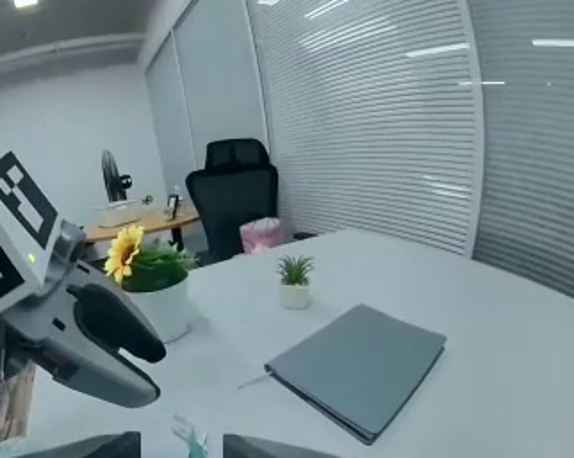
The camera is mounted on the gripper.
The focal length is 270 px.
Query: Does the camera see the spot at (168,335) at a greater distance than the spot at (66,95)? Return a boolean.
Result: false
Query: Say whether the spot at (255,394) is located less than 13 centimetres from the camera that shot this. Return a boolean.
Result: false
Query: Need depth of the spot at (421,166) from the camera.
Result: 102.5 centimetres
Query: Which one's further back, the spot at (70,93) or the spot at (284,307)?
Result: the spot at (70,93)
